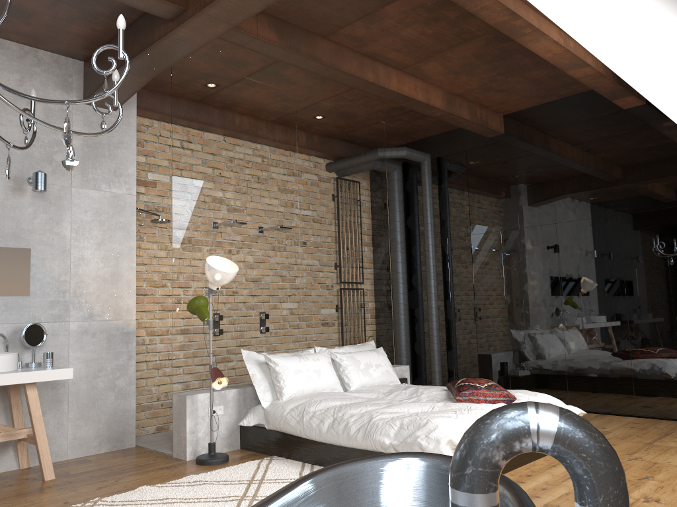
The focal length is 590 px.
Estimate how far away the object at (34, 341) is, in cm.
451.2
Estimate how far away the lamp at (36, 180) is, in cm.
464.4
